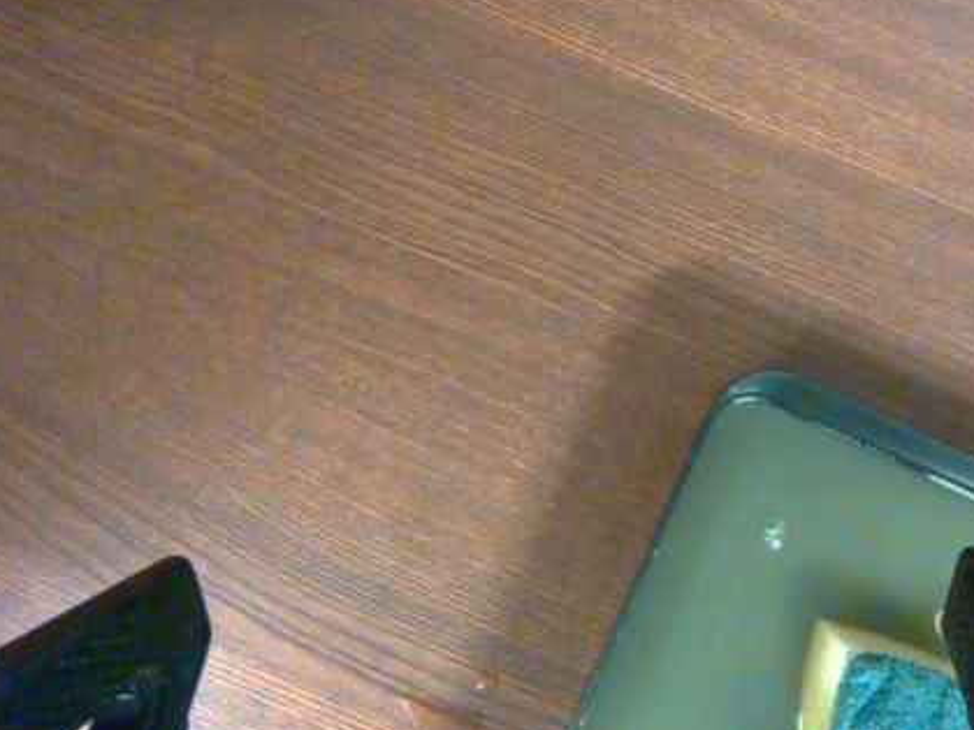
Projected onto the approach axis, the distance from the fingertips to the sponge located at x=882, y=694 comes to 106 mm.
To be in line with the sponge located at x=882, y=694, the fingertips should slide 105 mm right.
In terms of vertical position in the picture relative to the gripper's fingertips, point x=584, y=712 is further down.
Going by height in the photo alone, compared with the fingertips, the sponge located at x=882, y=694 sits lower.
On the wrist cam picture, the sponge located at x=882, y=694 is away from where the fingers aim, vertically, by 155 mm down.
